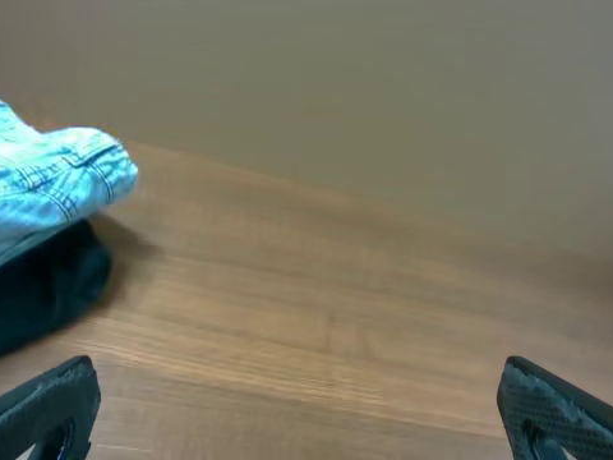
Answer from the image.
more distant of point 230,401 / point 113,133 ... point 113,133
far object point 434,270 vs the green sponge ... not in frame
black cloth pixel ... 1,307
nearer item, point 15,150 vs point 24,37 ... point 15,150
